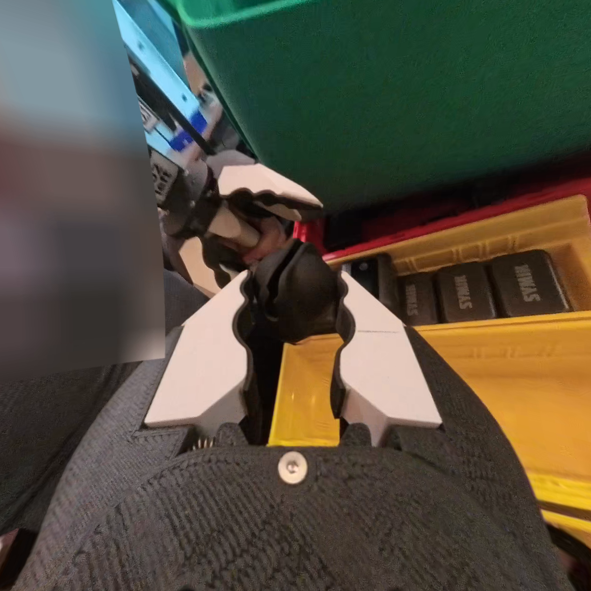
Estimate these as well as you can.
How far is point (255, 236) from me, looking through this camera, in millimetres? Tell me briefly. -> The distance between the lens and point (255, 236) is 246 mm.
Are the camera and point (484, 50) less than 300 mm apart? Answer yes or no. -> Yes
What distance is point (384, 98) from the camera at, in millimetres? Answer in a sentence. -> From the look of it, point (384, 98) is 193 mm from the camera.
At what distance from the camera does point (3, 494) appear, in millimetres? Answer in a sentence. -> In this image, the depth of point (3, 494) is roughly 198 mm.
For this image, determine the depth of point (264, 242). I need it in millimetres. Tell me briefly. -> Looking through the camera, point (264, 242) is about 249 mm away.
